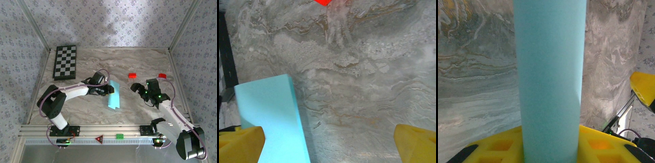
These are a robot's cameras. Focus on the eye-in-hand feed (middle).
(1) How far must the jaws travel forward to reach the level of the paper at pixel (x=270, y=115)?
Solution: 9.7 centimeters
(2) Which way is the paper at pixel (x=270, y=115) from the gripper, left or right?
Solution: Left
